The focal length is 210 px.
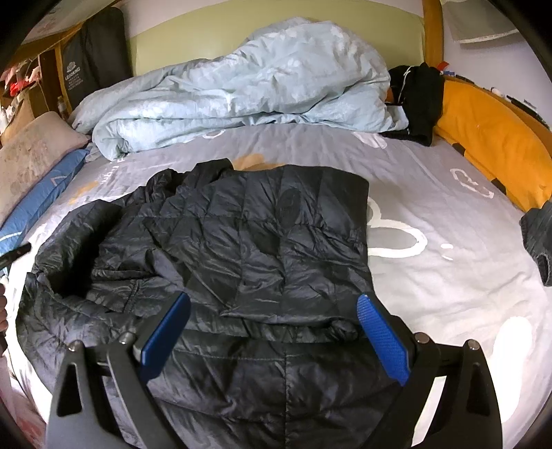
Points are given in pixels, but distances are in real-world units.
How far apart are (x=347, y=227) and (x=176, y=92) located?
690 mm

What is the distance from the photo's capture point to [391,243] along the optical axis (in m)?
0.231

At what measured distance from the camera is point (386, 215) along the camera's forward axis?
0.870 ft

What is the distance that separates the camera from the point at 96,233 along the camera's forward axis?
242 mm

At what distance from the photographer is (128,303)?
0.194m

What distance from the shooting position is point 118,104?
506 mm

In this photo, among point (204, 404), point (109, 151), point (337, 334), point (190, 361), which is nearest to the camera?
point (204, 404)

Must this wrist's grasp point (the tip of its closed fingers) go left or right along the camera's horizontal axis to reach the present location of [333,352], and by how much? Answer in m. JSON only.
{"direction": "right", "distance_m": 0.039}

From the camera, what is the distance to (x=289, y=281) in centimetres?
18.3

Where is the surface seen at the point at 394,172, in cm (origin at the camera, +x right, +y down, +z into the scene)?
(22.8, -11.5, 34.3)

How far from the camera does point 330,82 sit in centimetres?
43.2

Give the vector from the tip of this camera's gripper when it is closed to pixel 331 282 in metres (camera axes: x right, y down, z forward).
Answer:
(0.046, 0.004, 0.037)

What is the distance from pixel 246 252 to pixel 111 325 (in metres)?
0.159

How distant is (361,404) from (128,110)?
0.835m

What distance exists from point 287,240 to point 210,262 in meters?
0.085

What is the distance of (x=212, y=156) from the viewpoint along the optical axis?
1.478 ft

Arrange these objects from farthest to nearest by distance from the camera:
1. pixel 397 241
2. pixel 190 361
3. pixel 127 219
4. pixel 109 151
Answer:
pixel 109 151 → pixel 127 219 → pixel 397 241 → pixel 190 361

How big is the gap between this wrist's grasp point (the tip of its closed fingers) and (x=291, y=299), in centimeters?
4.7

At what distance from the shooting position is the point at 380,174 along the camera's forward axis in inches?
13.40

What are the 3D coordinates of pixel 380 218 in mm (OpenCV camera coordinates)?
(145, -20, 263)

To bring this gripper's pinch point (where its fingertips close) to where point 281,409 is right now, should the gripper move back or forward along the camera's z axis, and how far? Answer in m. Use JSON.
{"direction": "back", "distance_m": 0.032}

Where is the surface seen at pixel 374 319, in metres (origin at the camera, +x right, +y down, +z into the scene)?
(0.050, 0.043, 0.090)

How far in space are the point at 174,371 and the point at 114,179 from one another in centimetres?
58.1

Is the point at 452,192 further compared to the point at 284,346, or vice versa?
the point at 452,192

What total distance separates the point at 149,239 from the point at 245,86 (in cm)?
47.7

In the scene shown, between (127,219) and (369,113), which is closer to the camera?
(127,219)
